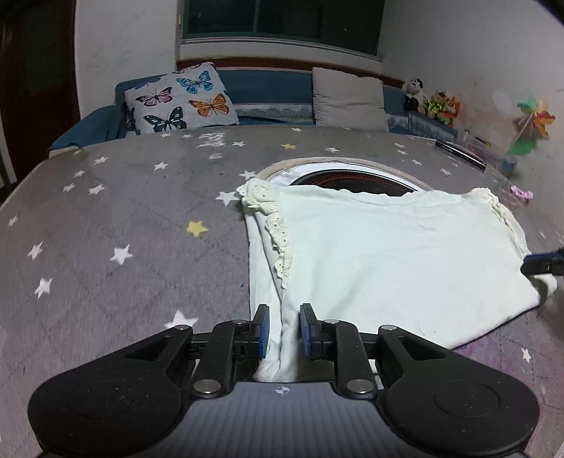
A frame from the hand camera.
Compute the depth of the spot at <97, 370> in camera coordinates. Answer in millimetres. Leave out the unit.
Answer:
57
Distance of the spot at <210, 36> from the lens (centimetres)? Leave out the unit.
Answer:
176.0
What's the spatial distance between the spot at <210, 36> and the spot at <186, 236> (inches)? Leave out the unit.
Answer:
99.5
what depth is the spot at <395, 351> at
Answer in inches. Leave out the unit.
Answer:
3.0
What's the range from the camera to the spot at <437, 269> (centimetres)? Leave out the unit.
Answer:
21.3
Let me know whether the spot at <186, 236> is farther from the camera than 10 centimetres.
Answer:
Yes.
